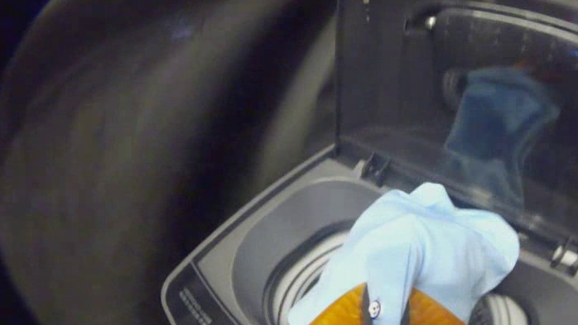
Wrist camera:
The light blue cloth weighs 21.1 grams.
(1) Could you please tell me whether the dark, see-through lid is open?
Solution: Yes, the lid is open.
(2) I'd like the distance from the camera to the surface at (320, 186).
Solution: approx. 27.1 centimeters
(3) i need the depth for the dark lid at pixel (516, 120)
Solution: approx. 13.5 centimeters
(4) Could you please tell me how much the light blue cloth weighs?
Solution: The light blue cloth weighs 21.1 grams.
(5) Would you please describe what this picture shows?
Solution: Orange gripper fingers hold a light blue cloth over what looks like a small grey twin-tub washing machine with its dark, see-through lid raised.
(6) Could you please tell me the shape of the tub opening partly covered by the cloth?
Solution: Round.
(7) How far does the camera sit from the surface at (177, 110)?
Solution: approx. 31.5 centimeters
